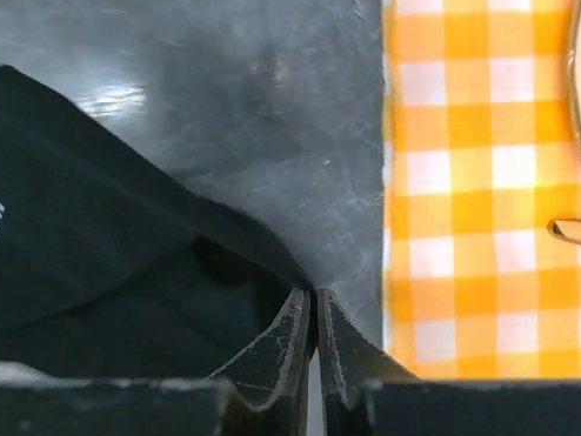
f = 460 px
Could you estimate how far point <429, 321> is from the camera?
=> Its depth is about 0.268 meters.
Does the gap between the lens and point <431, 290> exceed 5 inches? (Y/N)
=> Y
